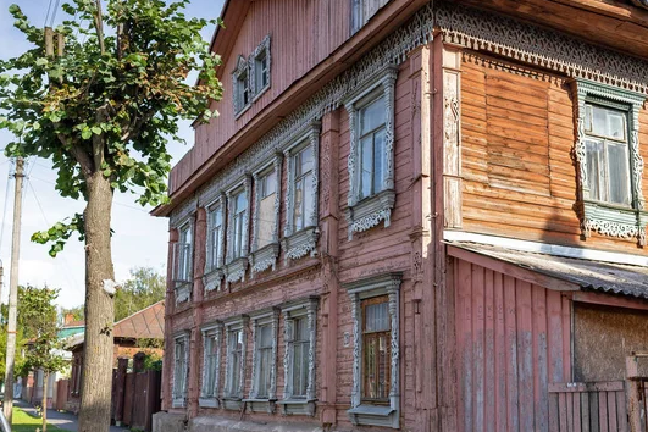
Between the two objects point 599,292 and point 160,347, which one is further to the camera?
point 160,347

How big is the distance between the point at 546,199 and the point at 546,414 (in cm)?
381

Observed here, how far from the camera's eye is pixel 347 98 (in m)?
14.5

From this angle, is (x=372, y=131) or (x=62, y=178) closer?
(x=62, y=178)

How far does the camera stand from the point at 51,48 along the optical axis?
33.9 feet

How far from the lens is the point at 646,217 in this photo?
13464 mm

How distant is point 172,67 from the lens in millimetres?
10664

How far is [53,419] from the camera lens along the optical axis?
120 feet

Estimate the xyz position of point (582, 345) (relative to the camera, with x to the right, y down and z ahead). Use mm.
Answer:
(3101, 1558, 10082)

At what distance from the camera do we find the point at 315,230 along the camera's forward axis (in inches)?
592

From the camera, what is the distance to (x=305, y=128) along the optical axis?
16.1 m

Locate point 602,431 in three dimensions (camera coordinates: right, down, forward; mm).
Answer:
(2852, 2208, 8628)

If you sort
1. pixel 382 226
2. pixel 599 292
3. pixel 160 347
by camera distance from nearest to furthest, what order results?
pixel 599 292 → pixel 382 226 → pixel 160 347

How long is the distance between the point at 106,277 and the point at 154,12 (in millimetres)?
3284

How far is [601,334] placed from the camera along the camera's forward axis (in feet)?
33.8

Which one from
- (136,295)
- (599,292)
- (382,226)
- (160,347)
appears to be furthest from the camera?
(136,295)

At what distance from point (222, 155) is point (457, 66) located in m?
9.44

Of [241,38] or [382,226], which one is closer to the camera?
[382,226]

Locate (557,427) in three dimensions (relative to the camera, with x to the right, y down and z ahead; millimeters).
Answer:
(2648, 2406, 9556)

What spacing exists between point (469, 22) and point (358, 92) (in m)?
2.49

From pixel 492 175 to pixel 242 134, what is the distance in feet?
26.0

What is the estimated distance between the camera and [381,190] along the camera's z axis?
1294 centimetres

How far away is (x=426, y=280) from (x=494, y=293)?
1044mm
